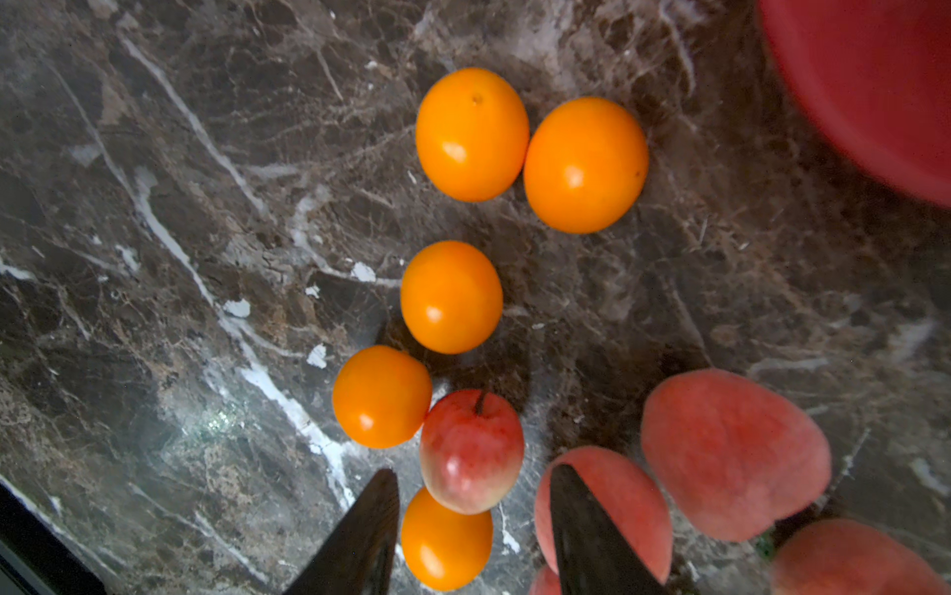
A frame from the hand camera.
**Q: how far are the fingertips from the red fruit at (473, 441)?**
About 12 millimetres.

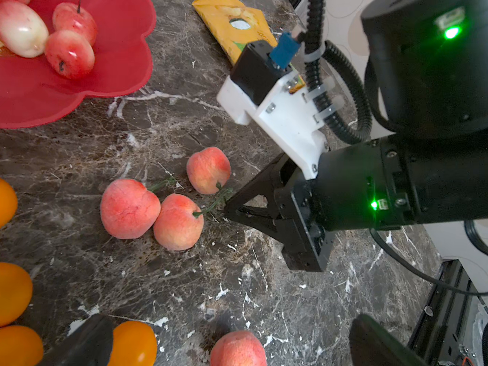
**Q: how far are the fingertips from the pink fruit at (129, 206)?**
About 111 millimetres.

